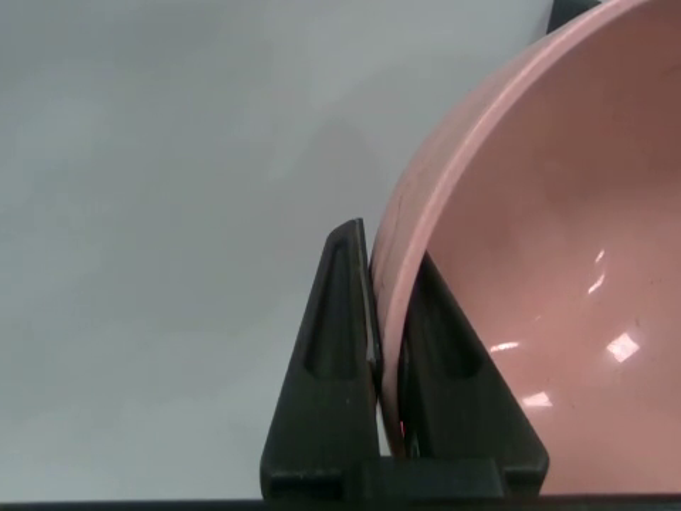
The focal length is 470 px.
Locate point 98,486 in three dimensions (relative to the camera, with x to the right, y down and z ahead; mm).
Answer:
(-151, 144, 281)

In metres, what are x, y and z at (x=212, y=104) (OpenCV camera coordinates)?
(-0.044, -0.051, 0.158)

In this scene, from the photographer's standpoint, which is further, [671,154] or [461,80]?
[461,80]

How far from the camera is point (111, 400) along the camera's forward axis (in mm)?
233

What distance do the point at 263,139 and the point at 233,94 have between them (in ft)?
0.076

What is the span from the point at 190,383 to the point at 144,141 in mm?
155

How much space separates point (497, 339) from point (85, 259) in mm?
149

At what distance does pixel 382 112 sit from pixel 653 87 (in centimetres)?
10.8

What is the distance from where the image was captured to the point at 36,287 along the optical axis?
0.551ft

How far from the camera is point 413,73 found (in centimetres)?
19.5

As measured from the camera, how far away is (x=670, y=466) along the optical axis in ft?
0.451

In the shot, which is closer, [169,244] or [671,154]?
[671,154]

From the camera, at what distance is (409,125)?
21.5 centimetres

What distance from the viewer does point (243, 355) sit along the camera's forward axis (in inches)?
10.60

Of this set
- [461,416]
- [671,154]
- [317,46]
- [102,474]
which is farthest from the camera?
[102,474]

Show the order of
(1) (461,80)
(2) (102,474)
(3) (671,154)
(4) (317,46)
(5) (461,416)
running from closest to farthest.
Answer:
(5) (461,416) → (3) (671,154) → (4) (317,46) → (1) (461,80) → (2) (102,474)

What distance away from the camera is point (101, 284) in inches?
7.19

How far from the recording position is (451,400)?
72 mm

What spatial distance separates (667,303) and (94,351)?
0.223 metres

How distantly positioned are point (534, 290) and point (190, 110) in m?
0.126

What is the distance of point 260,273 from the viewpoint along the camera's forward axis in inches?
8.99

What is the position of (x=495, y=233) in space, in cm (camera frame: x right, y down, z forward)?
(4.4, -0.6, 13.2)
